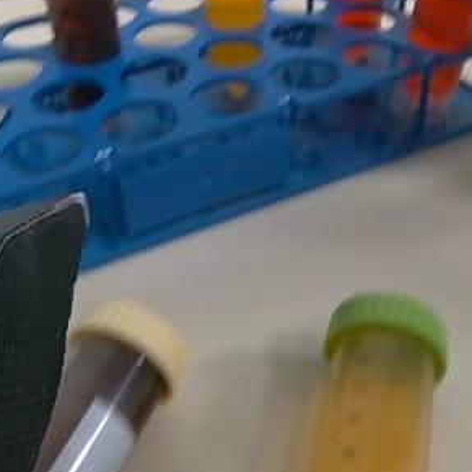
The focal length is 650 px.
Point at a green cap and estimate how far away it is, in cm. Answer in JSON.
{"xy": [397, 313], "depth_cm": 16.6}
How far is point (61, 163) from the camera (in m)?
0.222
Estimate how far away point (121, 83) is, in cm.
25.8
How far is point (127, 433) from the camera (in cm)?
15.0
